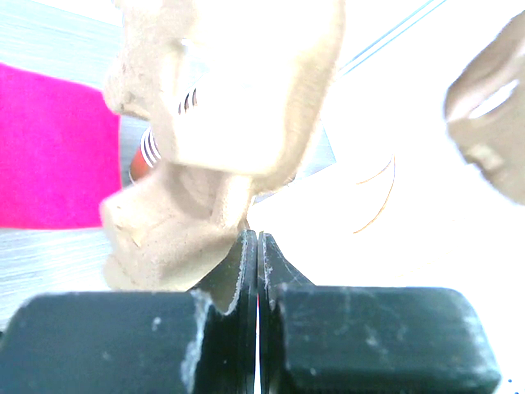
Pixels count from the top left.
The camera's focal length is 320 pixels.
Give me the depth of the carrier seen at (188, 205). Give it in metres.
roughly 0.159 m
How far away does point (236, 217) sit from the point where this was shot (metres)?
roughly 0.151 m
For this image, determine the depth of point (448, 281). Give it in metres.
roughly 0.795 m
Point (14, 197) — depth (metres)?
roughly 0.380 m
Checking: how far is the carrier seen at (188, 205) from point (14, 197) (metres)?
roughly 0.341 m
